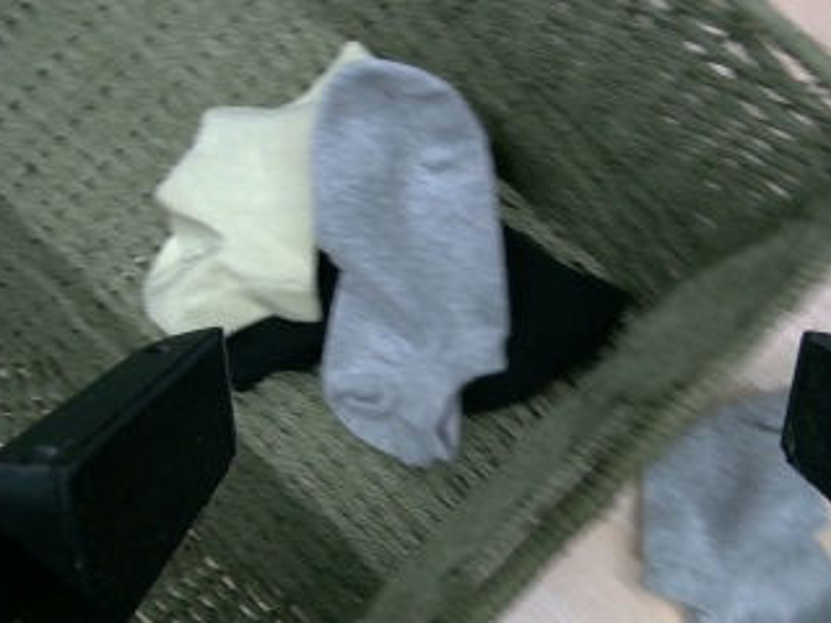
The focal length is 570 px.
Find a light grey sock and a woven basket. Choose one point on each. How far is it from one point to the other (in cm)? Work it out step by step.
Light grey sock: at (409, 237), depth ≈ 20.9 cm
Woven basket: at (707, 162), depth ≈ 20.4 cm
Difference in the image plane ≈ 11.2 cm
Depth difference = 20.9 - 20.4 = 0.5 cm
Distance = √(difference in the image plane² + depth difference²) = √(11.2² + 0.5²) = 11.2 cm
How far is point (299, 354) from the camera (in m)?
0.233
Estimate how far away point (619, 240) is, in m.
0.253
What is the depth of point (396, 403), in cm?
23.4
